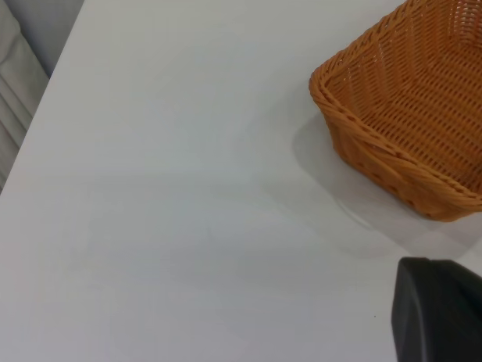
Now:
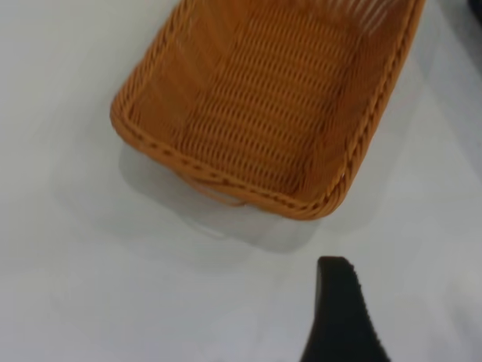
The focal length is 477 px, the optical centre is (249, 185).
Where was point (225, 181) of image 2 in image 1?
[398, 154]
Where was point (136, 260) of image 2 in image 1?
[285, 222]
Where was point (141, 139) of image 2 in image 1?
[331, 103]
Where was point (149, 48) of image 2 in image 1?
[355, 41]
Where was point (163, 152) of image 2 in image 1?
[347, 117]
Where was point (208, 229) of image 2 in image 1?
[357, 217]
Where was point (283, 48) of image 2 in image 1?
[472, 82]
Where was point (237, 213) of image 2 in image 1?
[388, 212]
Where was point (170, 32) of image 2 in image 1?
[376, 34]
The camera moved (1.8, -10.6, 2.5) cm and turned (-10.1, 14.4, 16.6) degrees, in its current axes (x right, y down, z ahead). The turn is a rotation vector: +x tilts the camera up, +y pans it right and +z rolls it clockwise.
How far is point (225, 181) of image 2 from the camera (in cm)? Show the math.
In image 1: (398, 154)
Lens distortion: small
Corrected for the turn = (398, 154) rotated by (10.1, -14.4, -16.6) degrees = (251, 47)
Disparity in y = 47 - 181 = -134 px
Pixels from centre = 47 - 185 = -138 px
Depth = (focal length * move down - pixels from centre * move ahead) / disparity = (477 * (-10.6) - (-138) * 2.5) / (-134) = (-5056.2 - (-345)) / (-134) = -4711.2 / (-134) = 35.2 cm
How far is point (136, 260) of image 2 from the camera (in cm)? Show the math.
In image 1: (285, 222)
Lens distortion: small
Corrected for the turn = (285, 222) rotated by (10.1, -14.4, -16.6) degrees = (162, 144)
Disparity in y = 144 - 260 = -116 px
Pixels from centre = 144 - 185 = -41 px
Depth = (focal length * move down - pixels from centre * move ahead) / disparity = (477 * (-10.6) - (-41) * 2.5) / (-116) = (-5056.2 - (-102.5)) / (-116) = -4953.7 / (-116) = 42.7 cm
